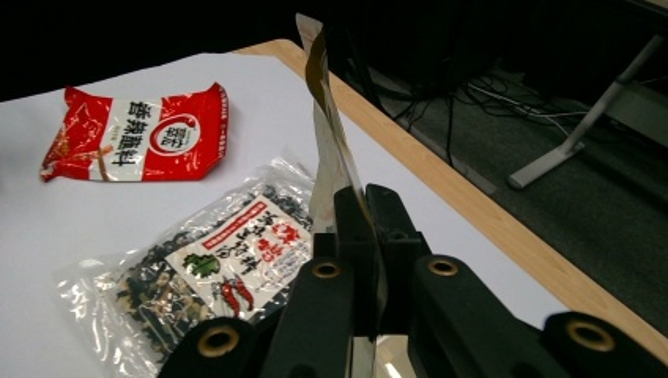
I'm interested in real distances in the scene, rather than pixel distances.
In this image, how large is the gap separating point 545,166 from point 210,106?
4.857 ft

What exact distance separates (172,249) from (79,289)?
0.301ft

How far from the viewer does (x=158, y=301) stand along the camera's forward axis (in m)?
0.297

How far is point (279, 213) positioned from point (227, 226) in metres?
0.056

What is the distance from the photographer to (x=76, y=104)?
1.445 ft

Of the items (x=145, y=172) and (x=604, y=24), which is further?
(x=604, y=24)

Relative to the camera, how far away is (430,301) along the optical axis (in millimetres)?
63

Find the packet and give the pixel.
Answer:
(328, 131)

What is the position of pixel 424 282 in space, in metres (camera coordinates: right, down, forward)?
(0.018, 0.018, 0.067)

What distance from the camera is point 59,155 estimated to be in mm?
400

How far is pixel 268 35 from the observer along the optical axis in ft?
4.319

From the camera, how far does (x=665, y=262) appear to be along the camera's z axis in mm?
1240

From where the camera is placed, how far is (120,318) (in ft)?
0.976

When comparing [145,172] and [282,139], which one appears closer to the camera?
[145,172]

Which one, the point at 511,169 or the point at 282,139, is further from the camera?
the point at 511,169

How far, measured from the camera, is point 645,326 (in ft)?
1.217

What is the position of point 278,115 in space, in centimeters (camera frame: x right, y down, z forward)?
(-8.3, -11.0, 51.4)

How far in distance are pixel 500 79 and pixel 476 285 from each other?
2.203 metres
